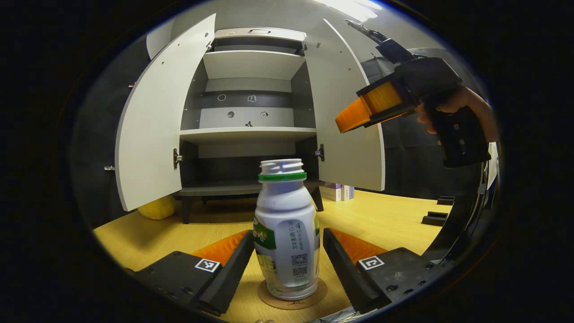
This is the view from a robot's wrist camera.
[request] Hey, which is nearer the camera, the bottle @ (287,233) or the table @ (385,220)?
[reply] The bottle, it seems.
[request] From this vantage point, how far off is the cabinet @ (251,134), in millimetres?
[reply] Around 472 mm.
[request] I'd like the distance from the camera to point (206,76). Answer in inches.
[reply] Close to 21.3 in.
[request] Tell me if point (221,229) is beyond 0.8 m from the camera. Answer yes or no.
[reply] No.
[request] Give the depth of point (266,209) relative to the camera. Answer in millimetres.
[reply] Maybe 102 mm.
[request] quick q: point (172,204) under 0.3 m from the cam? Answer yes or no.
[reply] No.
